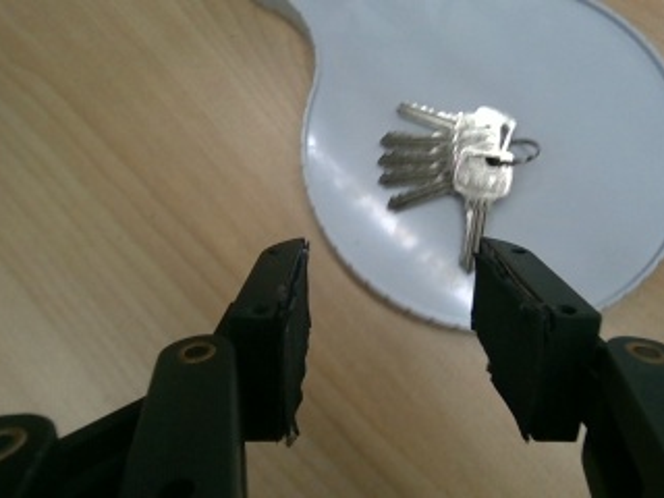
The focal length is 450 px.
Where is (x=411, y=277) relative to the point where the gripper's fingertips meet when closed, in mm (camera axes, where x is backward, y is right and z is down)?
(-74, 19, 5)

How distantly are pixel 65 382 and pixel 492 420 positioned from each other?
0.19m

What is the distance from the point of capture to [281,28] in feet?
0.77

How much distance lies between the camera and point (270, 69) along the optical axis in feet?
0.75

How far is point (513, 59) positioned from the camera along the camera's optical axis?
20.6cm

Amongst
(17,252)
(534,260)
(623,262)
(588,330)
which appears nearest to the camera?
(588,330)

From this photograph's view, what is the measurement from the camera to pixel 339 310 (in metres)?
0.20

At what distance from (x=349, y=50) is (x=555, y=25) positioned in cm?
9.8

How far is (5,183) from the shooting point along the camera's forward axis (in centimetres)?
23.2

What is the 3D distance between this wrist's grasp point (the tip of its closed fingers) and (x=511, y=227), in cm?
9.9

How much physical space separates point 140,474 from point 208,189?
18.1 centimetres

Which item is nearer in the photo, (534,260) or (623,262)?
(534,260)

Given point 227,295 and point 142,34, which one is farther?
point 142,34

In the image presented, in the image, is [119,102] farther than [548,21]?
Yes

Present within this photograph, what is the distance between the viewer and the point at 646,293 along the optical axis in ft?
0.61

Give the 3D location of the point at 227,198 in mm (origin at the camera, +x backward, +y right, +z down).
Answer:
(-216, -49, -24)

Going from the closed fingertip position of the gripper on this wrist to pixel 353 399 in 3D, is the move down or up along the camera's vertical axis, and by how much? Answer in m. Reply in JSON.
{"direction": "down", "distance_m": 0.057}

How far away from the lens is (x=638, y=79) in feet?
0.64

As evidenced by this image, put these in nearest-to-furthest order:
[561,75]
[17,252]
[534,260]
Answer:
[534,260] → [561,75] → [17,252]

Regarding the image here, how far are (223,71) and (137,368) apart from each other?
5.87 inches

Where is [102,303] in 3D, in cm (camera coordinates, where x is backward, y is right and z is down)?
(-21.3, -10.5, 2.5)

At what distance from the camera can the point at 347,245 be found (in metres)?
0.19

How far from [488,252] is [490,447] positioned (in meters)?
0.12

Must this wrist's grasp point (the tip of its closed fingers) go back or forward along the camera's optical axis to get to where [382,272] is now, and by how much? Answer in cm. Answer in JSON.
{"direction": "forward", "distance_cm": 7.5}

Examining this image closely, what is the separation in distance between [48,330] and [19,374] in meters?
0.02

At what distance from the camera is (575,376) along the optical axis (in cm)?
7.1

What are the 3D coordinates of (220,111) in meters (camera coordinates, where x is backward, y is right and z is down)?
(-0.227, -0.055, -0.069)
